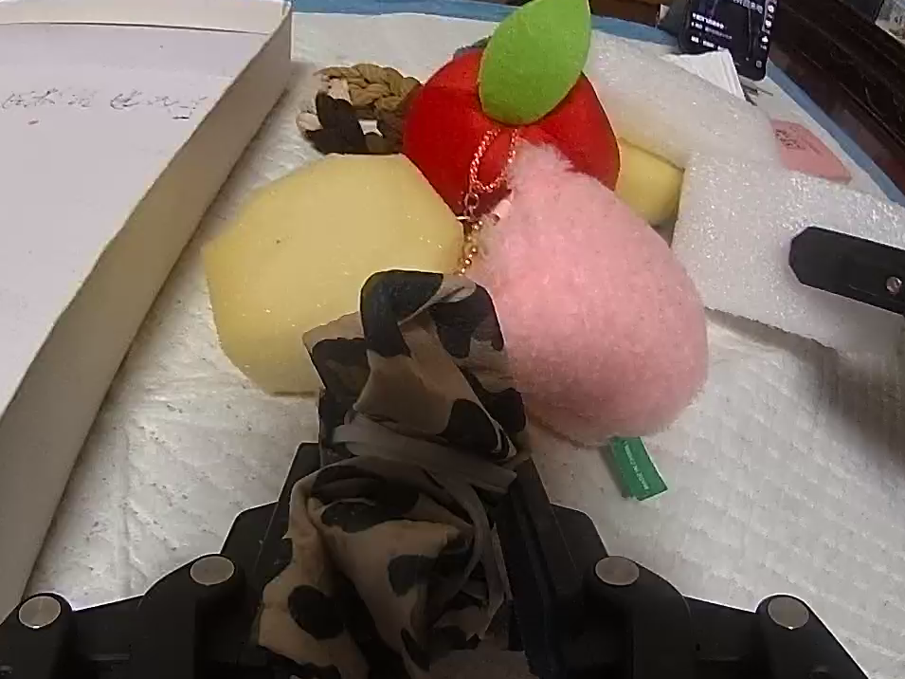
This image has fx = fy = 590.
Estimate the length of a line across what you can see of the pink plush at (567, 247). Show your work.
Physical size ≈ 8.0 cm
Edges: (523, 144), (648, 436)
Size in pixels = √((648 - 523)² + (436 - 144)²) = 318 px
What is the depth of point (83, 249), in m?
0.169
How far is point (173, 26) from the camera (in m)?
0.235
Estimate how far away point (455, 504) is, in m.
0.086
